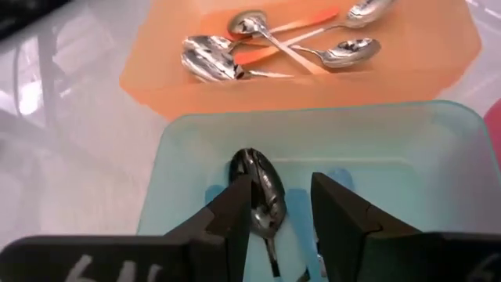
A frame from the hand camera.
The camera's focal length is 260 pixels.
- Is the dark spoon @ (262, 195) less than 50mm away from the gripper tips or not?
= No.
